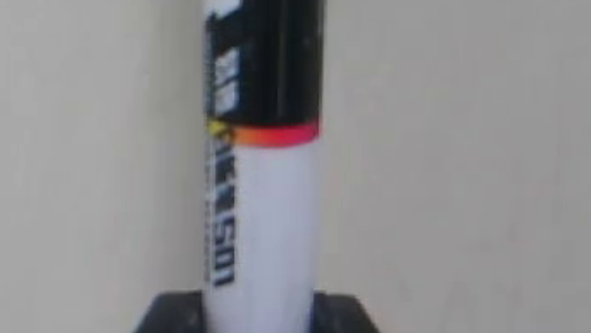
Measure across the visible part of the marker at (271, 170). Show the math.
Real span ≈ 1.3 cm
Endpoints: (207, 169), (318, 171)
Apparent span = √((318 − 207)² + (171 − 169)²) = 111 px
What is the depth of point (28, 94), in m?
0.15
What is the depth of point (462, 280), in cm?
13.4
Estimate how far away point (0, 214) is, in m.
0.16
